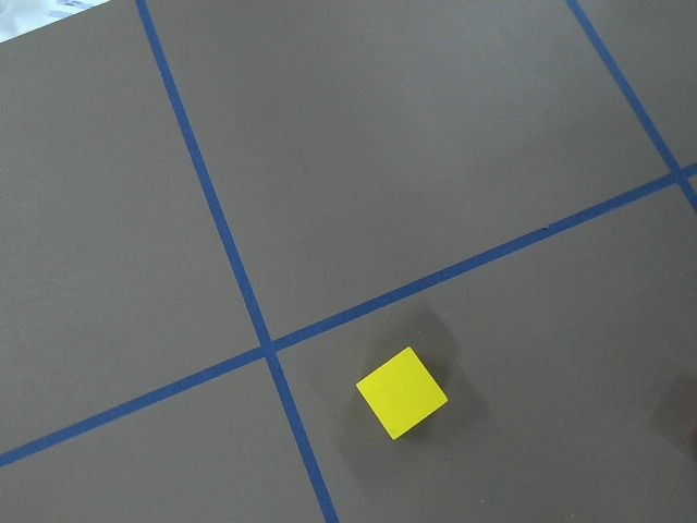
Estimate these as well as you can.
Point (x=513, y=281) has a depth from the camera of 44.3 centimetres.
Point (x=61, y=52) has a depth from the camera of 51.3 centimetres.
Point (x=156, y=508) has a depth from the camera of 41.1 centimetres.
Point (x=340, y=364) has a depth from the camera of 43.2 centimetres.
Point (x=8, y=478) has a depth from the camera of 42.1 centimetres.
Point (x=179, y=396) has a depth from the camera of 43.1 centimetres.
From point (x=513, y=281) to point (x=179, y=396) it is 30.5 centimetres.
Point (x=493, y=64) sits 49.2 centimetres from the camera.
